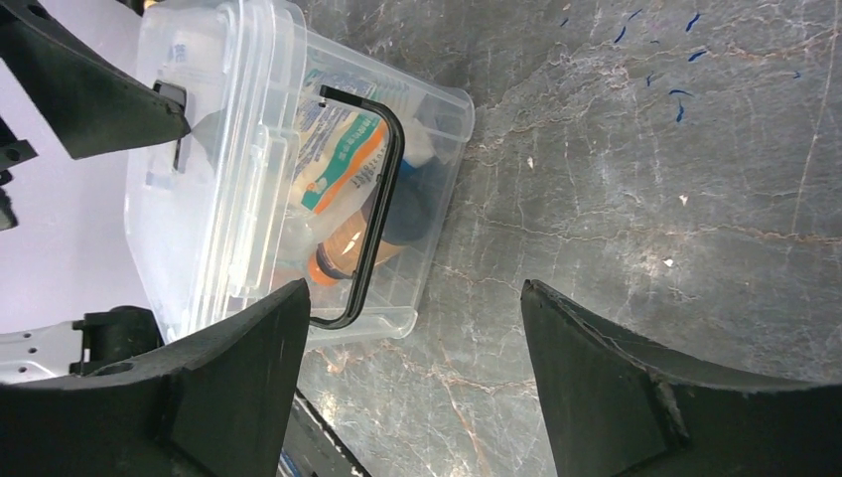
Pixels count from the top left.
How far is the lid at (223,47) in front of your fingers, counting only the gripper's forward direction (inches)? Round it. Don't use digits.

Three inches.

Would you say the black handle at (387,178) is left or right of the gripper?

Left.

Which way should I jog the tool to line it up with the lid at (223,47), left or right?

Left.

Question for the scene: gripper goes 5 inches ahead in its facing direction — is the black handle at (387,178) still beyond it?

Nope.

